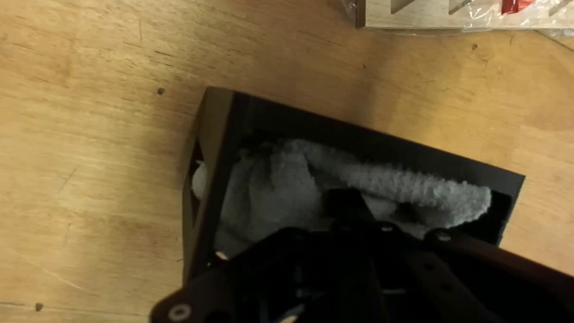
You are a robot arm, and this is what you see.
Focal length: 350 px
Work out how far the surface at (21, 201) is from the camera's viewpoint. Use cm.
22.0 centimetres
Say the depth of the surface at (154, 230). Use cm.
24.8 centimetres
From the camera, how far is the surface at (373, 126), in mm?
280 millimetres
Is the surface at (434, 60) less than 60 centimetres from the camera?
Yes
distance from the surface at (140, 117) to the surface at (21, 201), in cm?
9.1 centimetres
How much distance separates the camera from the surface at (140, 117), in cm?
23.0 centimetres
